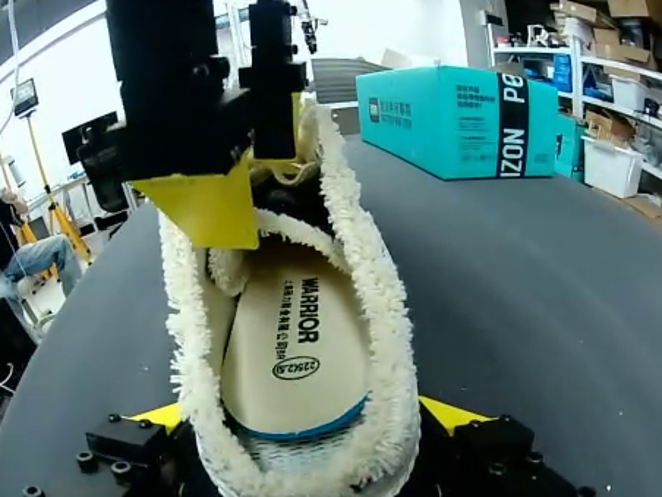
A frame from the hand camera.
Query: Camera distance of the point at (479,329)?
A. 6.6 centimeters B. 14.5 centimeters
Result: B. 14.5 centimeters
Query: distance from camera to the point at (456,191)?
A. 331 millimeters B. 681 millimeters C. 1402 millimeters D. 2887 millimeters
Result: A. 331 millimeters
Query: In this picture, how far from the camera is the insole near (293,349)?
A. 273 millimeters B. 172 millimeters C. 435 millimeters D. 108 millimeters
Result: D. 108 millimeters
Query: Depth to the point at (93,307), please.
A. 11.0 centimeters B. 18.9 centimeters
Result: B. 18.9 centimeters
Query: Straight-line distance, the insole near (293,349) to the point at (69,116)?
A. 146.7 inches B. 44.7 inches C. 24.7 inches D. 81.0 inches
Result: A. 146.7 inches
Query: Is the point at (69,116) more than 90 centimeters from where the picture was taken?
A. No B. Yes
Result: B. Yes
